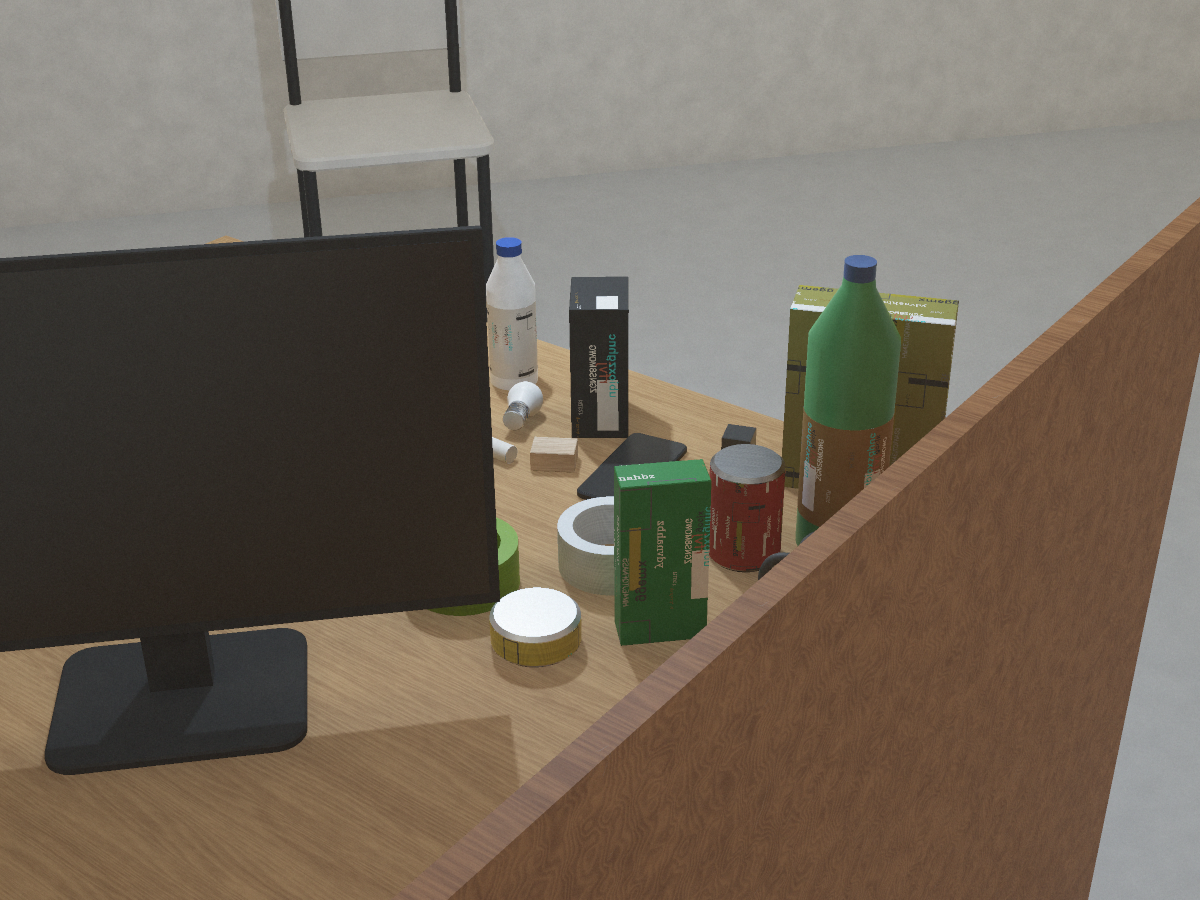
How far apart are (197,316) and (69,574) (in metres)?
0.26

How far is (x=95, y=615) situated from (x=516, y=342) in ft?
2.25

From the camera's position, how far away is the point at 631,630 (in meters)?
1.46

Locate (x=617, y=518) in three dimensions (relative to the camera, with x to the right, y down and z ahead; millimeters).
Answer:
(16, 62, 1419)

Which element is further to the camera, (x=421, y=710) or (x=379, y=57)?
(x=379, y=57)

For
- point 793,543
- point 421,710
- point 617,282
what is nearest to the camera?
point 421,710

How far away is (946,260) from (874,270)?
104.84 inches

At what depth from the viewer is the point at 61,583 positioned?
4.330ft

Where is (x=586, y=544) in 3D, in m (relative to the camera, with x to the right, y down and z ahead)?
(-0.013, 0.092, 1.532)

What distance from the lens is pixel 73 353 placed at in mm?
1220

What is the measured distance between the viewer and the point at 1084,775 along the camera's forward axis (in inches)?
65.14

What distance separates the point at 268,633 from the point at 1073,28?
12.976ft

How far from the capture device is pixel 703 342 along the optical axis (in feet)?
11.91

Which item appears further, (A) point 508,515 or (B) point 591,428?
(B) point 591,428

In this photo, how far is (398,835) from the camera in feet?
4.13

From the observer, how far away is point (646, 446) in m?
1.77

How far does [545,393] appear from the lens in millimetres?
1905

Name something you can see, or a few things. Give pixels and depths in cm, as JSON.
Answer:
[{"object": "block", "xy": [554, 454], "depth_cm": 173.3}, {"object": "bulb", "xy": [522, 404], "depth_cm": 181.4}]
